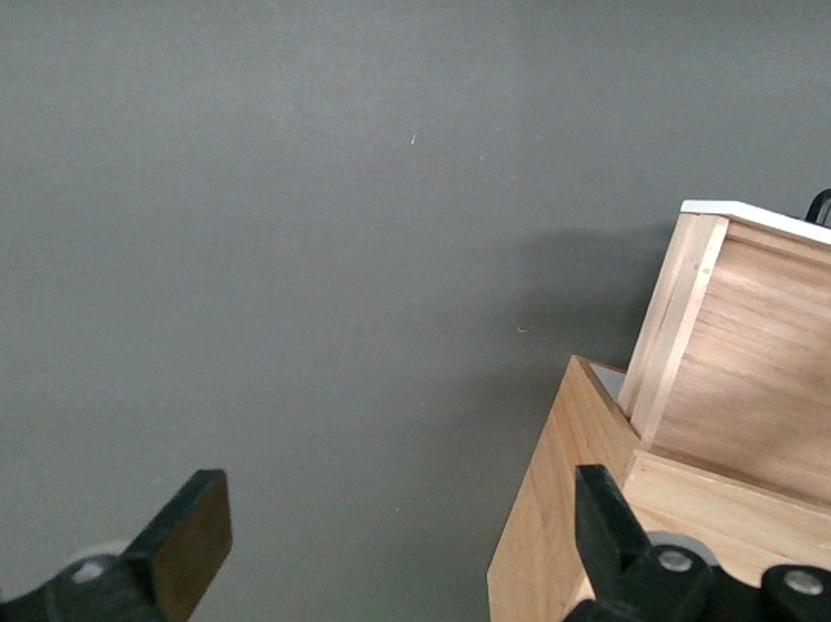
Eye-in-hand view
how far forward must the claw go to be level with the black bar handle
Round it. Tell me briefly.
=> Approximately 24 centimetres.
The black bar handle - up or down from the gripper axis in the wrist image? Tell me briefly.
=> Up.
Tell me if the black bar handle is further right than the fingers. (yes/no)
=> Yes
